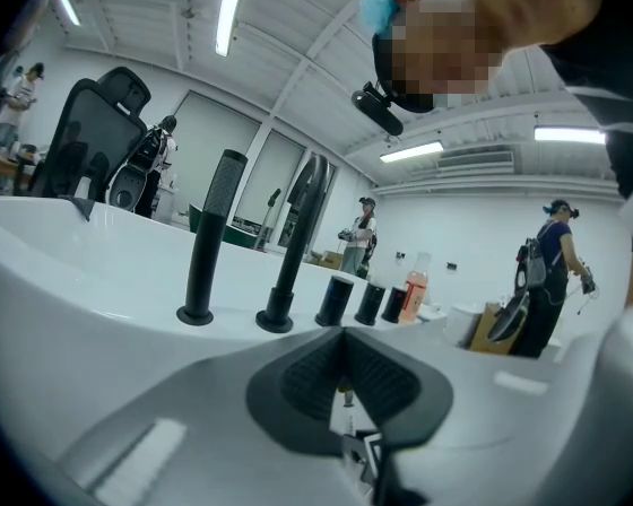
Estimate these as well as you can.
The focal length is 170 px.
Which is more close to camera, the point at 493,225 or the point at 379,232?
point at 493,225
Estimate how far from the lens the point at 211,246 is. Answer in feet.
0.5
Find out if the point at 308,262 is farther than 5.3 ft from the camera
yes
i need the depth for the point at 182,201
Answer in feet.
7.8
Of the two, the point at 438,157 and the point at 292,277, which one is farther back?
point at 438,157
